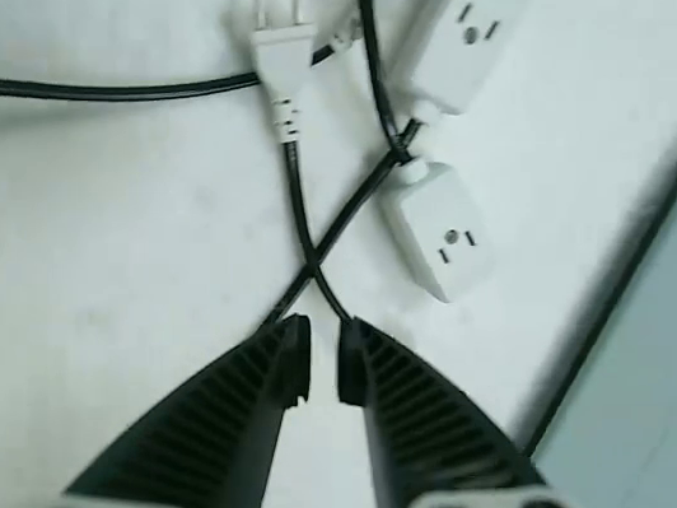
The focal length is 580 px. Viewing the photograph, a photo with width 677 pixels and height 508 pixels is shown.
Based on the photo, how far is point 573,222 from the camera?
0.836 feet

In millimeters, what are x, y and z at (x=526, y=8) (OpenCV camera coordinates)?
(68, -90, 214)

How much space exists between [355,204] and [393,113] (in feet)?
0.12

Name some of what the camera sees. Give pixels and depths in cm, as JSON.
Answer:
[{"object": "loose white two-prong plug", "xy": [276, 41], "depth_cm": 19.8}]

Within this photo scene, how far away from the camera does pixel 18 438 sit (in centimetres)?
20.9

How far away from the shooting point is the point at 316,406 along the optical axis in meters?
0.24

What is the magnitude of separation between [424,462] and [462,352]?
6.85 inches

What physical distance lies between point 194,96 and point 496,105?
118 mm

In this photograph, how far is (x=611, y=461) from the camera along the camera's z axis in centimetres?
26.6

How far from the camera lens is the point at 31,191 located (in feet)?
0.63

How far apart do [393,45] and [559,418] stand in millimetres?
181

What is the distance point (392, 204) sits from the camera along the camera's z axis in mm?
222

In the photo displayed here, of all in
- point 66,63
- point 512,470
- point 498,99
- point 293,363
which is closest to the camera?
point 512,470

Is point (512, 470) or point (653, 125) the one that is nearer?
point (512, 470)

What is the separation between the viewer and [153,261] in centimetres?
20.8

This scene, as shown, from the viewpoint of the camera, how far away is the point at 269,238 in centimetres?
21.8

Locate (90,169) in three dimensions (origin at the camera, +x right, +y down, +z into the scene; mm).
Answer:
(-84, -29, 196)

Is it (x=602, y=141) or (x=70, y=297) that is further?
(x=602, y=141)
